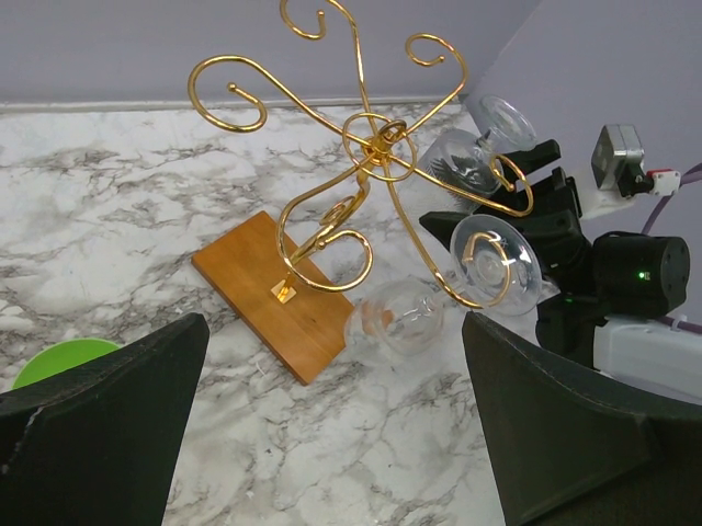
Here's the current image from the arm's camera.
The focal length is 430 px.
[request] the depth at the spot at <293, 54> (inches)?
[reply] 25.5 in
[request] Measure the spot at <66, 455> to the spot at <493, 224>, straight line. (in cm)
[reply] 26.3 cm
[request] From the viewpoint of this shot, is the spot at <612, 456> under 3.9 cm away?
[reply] no
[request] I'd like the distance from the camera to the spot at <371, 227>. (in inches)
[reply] 26.6 in
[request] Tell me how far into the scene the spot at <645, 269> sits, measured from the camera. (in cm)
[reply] 36.2 cm
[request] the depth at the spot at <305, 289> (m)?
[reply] 0.566 m
